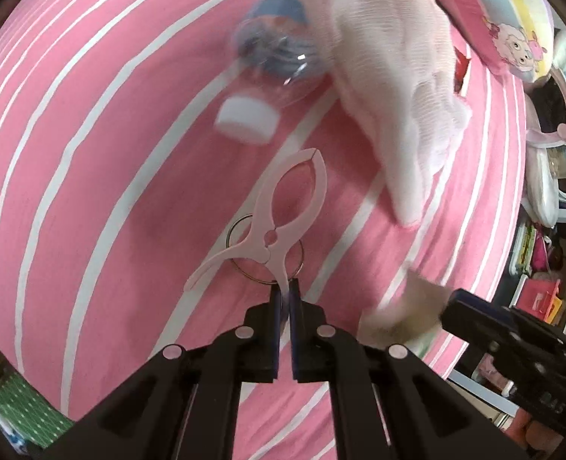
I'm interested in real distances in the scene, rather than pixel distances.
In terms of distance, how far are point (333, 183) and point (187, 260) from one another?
0.305 feet

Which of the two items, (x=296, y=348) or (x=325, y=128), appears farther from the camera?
(x=325, y=128)

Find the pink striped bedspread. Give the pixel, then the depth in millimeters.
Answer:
(97, 171), 95 millimeters

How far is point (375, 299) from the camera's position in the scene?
0.147 metres

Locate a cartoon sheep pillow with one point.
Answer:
(512, 40)

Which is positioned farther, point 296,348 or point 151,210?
point 151,210

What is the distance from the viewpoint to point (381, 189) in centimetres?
14.2

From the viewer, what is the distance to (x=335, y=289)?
138mm

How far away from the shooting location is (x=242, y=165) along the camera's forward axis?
0.386 feet

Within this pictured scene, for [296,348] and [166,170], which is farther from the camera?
[166,170]

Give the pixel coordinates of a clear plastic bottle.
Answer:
[270,62]

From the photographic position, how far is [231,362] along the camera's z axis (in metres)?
0.061

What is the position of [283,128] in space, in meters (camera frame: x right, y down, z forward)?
(0.000, -0.057, 0.122)

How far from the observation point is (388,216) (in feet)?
0.475

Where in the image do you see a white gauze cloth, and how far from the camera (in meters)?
(399, 89), 0.087 meters

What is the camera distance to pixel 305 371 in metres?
0.062

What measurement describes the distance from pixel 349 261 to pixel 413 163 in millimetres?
72

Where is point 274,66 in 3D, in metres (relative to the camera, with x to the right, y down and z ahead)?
(-0.005, -0.100, 0.115)

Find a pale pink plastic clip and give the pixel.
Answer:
(282, 217)

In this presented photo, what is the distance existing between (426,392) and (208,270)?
111mm

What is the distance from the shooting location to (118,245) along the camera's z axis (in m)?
0.102
